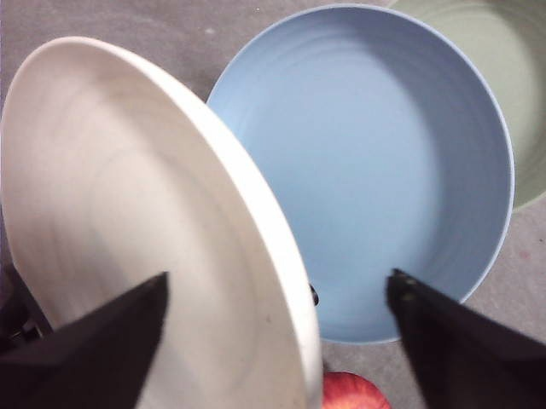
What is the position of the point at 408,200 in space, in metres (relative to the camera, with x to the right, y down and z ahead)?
(0.077, -0.003, 0.231)

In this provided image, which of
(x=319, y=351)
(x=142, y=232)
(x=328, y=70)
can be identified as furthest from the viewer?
(x=328, y=70)

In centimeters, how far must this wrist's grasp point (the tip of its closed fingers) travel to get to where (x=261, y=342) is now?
2.4

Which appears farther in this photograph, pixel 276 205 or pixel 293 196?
pixel 293 196

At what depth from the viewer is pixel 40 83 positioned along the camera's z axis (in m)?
0.166

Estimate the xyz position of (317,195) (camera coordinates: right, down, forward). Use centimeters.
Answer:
(2.6, -0.7, 26.3)

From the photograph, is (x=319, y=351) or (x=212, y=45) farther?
(x=212, y=45)

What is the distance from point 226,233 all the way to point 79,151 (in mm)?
94

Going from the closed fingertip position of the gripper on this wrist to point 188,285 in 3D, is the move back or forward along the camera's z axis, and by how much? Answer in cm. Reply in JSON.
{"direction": "forward", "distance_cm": 3.5}

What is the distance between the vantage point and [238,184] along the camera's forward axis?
101 millimetres

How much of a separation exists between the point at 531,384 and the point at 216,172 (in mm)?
103

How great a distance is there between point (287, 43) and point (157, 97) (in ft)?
0.441

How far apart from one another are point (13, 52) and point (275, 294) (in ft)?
1.259

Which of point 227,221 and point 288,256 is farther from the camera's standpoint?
point 227,221

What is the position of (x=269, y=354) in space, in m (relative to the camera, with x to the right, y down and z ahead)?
(-0.003, 0.052, 0.134)

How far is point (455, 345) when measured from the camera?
9.2 centimetres

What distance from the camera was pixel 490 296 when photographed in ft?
1.184

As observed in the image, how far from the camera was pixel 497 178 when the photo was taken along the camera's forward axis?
0.629 ft

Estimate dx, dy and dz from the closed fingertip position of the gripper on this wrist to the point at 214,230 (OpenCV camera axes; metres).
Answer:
(-0.025, -0.017, 0.020)

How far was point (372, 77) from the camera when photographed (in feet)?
0.758

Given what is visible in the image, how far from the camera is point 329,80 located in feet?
0.805

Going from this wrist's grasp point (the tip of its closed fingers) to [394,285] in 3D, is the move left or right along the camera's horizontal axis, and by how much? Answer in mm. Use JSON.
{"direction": "right", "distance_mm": 38}

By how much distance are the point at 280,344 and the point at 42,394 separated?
0.071 m

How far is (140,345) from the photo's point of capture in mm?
107

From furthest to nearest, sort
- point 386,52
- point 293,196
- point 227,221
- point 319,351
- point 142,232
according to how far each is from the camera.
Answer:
point 293,196
point 386,52
point 142,232
point 227,221
point 319,351

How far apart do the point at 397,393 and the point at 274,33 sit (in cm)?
26.8

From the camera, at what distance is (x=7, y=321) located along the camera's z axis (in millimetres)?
224
